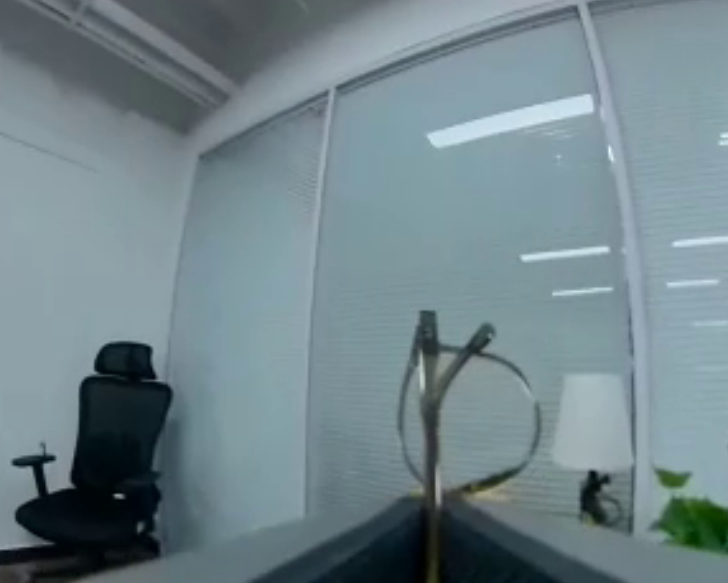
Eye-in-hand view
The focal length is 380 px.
Question: Find the distance between the surface at (548, 194) and the surface at (164, 352). (in meters)
Answer: ~2.15 metres

Question: I'm checking: the surface at (344, 469) further than 2.6 metres from the camera? (yes/no)
Answer: no

Question: Measure the straight-line distance from the surface at (301, 250) to the surface at (344, 469). (in meters)
Answer: ~0.86 metres

Question: At what distance from the camera does the surface at (301, 250) appear in meters?
Answer: ~1.58 metres

Question: How far from the camera would you say the surface at (632, 268) is in meters?
Answer: ~0.83 metres

